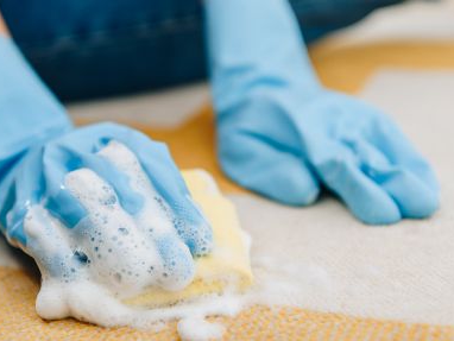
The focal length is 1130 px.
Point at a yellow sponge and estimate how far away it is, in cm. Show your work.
Location: (221, 254)
Edge pixels: (193, 297), (226, 199)
Span in the image = sqrt((226 - 193)^2 + (297 - 199)^2) = 103 px
True span: about 7.0 cm
Depth = focal length * true span / span in the image = 1130 * 7.0 / 103 = 76.8 cm
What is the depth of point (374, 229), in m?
0.81
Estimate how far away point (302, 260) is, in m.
0.78
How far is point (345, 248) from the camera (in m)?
0.79
